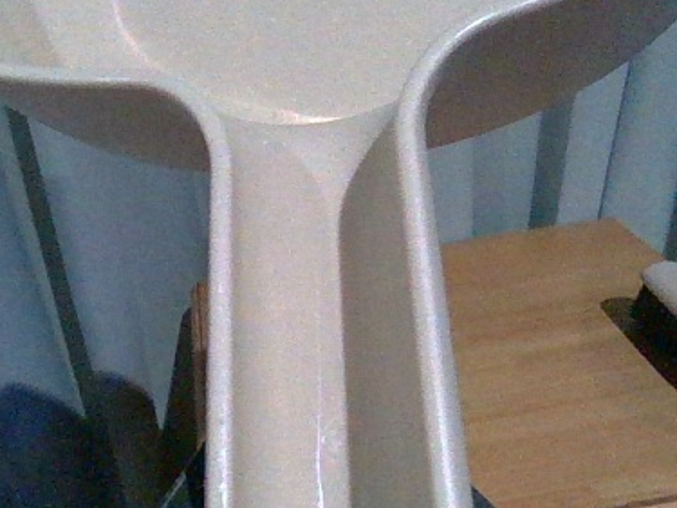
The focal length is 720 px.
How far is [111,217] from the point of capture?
0.710 m

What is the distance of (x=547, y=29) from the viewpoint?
0.326 ft

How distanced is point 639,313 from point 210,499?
65.9 cm

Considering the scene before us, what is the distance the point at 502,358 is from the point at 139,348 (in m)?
0.391

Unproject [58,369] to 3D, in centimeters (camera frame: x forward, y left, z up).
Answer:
(77.5, 31.5, -12.9)

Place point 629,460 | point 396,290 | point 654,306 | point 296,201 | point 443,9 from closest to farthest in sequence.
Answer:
point 396,290, point 296,201, point 443,9, point 629,460, point 654,306

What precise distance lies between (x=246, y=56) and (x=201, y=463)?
0.396 ft

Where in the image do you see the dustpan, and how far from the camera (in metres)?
(309, 416), 0.094 metres

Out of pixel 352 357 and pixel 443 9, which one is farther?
pixel 443 9

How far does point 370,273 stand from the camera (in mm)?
96

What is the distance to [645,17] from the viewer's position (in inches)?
4.24

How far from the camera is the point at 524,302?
714 mm

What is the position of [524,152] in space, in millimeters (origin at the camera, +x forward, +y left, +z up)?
(839, -204, 110)

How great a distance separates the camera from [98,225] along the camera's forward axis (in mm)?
696

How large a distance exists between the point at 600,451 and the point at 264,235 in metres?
0.497

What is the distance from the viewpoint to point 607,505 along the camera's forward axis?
1.605ft

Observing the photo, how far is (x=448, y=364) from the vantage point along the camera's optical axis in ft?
0.258

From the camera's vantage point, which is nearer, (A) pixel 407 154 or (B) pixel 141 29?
(A) pixel 407 154
